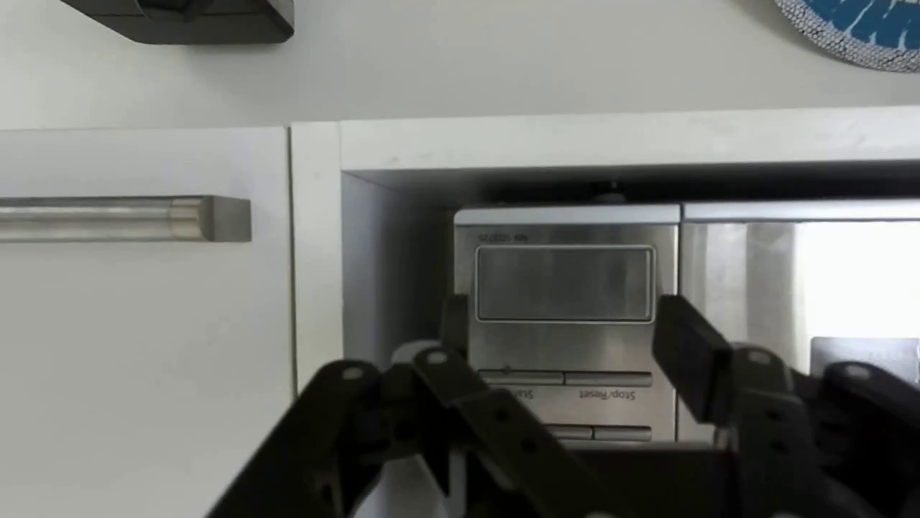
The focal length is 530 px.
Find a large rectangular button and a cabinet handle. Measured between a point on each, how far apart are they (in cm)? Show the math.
Large rectangular button: pixel (564, 284), depth: about 20.5 cm
Cabinet handle: pixel (123, 219), depth: about 17.3 cm
Difference in the image plane: about 15.2 cm
Depth difference = 20.5 - 17.3 = 3.2 cm
Distance = sqrt(difference in the image plane^2 + depth difference^2) = sqrt(15.2^2 + 3.2^2) = 15.5 cm
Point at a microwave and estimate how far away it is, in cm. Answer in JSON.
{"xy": [568, 339], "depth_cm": 20.5}
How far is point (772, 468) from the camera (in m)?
0.079
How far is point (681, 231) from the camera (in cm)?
20.1
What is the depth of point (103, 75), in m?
0.573
